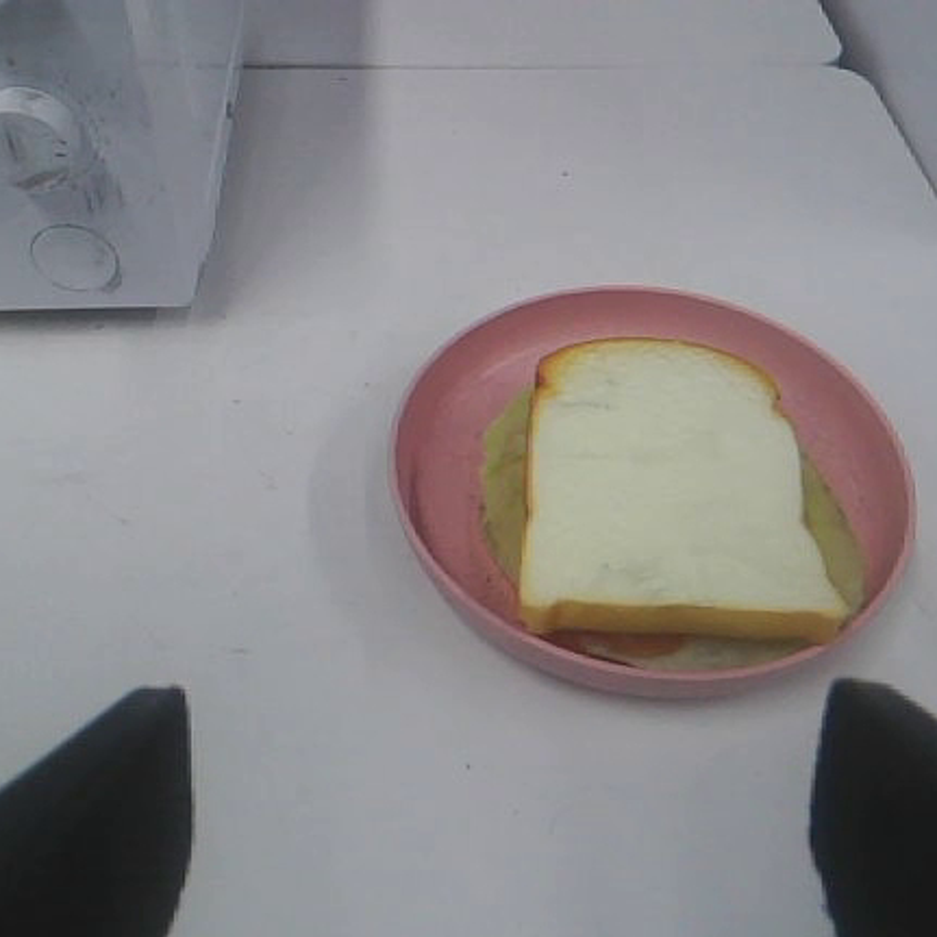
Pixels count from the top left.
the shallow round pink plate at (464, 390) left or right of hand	Left
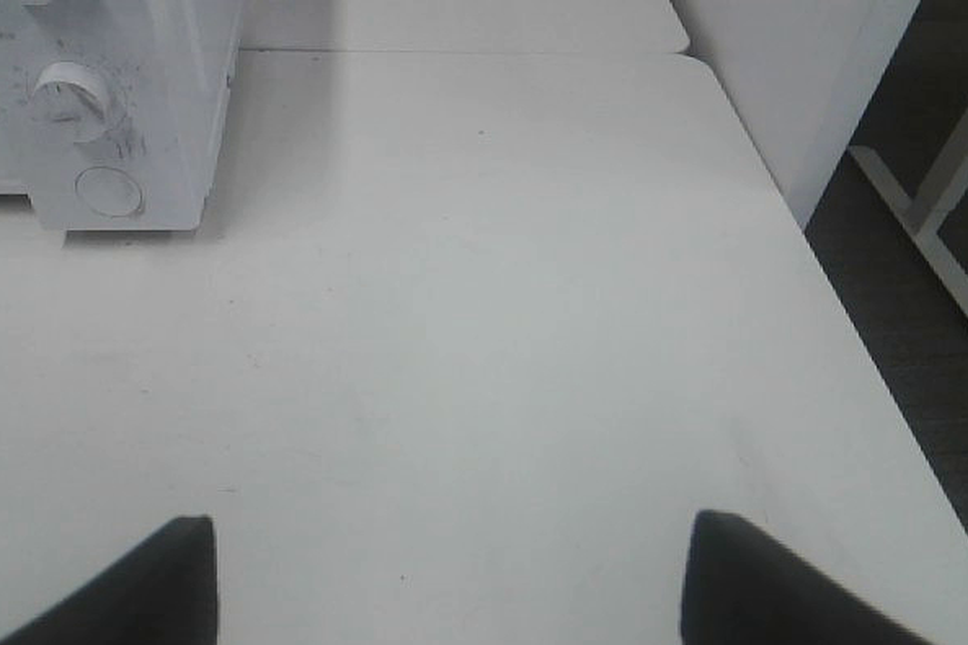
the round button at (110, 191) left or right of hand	Left
